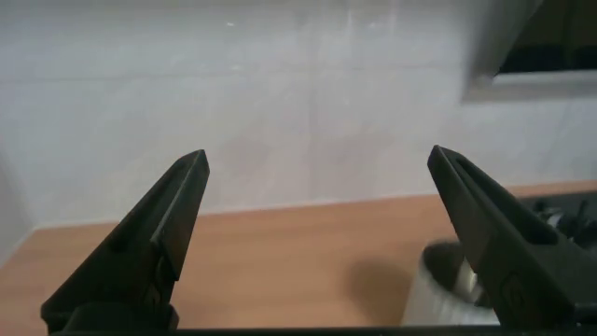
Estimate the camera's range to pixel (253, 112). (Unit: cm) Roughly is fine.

78 cm

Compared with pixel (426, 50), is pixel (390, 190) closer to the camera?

no

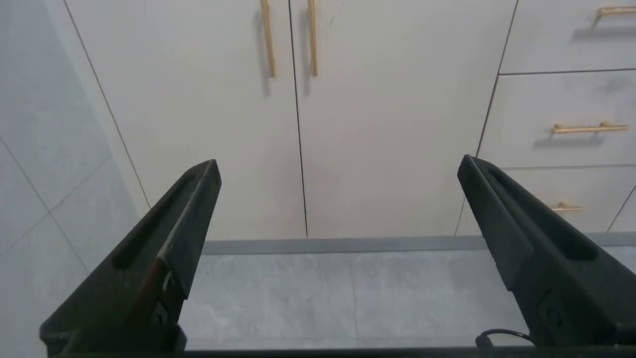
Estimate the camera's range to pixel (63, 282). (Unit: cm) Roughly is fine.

59 cm

